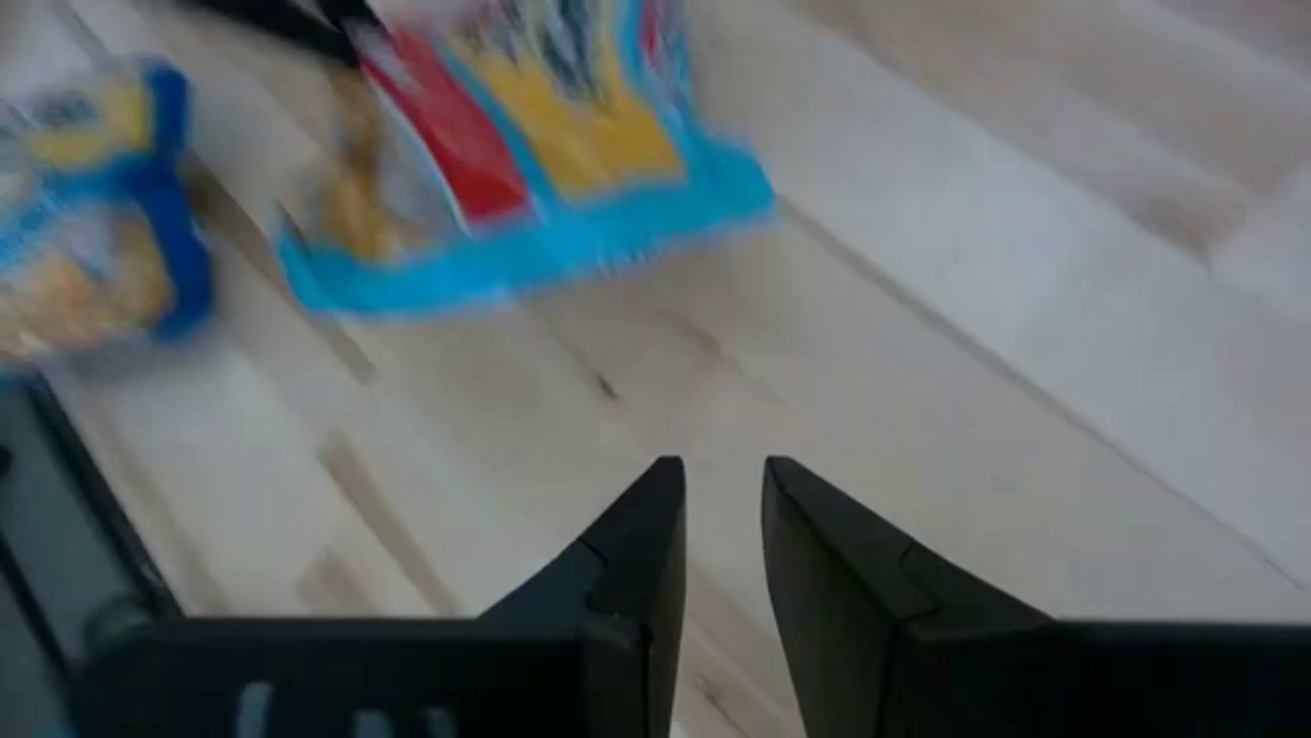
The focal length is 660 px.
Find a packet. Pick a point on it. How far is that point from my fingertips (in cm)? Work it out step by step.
Where the fingertips would meet: at (731, 484), depth ~ 10.9 cm
Packet: at (103, 253), depth ~ 24.5 cm
Ahead = object depth - fingertip depth = 24.5 - 10.9 = 13.6 cm
Right of the fingertips ~ -22.3 cm
Down from the fingertips ~ -6.3 cm
Straight-line distance = sqrt(ahead**2 + right**2 + down**2) = sqrt(13.6**2 + (-22.3)**2 + (-6.3)**2) = 26.9 cm
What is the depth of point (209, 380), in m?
0.28
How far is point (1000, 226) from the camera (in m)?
0.16
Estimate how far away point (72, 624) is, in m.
0.29
